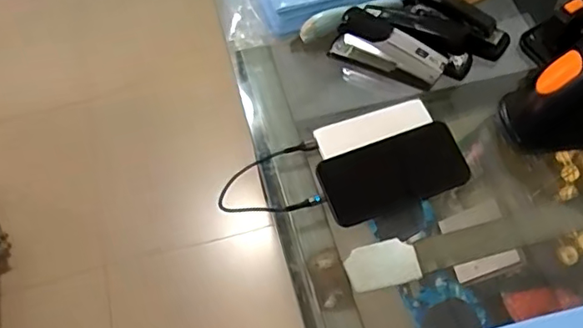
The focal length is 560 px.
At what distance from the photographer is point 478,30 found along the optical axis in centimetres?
69.7

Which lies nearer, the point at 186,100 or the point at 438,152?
the point at 438,152

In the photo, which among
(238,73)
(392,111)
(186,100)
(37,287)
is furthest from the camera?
(186,100)

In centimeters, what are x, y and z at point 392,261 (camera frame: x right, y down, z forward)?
(10.7, 10.4, 60.0)

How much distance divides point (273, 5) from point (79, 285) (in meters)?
1.18

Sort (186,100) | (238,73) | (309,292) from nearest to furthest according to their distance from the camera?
1. (309,292)
2. (238,73)
3. (186,100)

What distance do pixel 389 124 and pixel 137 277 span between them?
119.4 cm

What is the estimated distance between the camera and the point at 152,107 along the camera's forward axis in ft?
6.01

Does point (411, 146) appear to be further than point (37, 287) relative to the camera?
No

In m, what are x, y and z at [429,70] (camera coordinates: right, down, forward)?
(0.166, -0.112, 0.676)

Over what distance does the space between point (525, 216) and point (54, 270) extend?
1384 millimetres

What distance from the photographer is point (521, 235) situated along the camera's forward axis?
0.61m

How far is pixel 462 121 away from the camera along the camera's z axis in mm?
1541

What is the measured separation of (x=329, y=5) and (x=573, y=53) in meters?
0.31

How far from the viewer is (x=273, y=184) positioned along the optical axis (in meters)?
0.66

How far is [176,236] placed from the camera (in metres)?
1.63

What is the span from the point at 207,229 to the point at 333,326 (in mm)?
1086

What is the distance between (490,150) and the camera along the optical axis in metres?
1.33

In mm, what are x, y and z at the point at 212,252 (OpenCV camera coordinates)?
(-230, 257, 1623)

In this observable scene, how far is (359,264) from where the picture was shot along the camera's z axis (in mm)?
600

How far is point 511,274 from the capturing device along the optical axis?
1.33m

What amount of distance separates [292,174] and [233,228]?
93.5 centimetres

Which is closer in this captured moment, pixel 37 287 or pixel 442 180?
pixel 442 180
